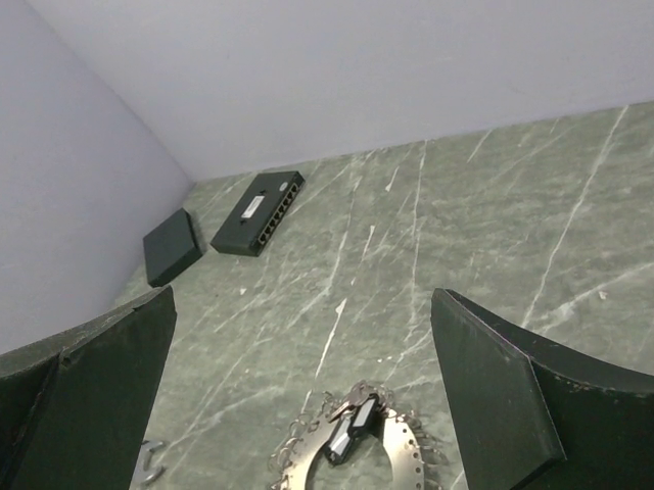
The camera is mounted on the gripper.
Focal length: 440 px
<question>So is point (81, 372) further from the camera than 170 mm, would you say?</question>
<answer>No.</answer>
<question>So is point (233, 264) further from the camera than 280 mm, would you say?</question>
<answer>Yes.</answer>
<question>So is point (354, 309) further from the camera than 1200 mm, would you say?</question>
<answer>No.</answer>
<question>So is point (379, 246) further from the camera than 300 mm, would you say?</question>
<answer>Yes.</answer>
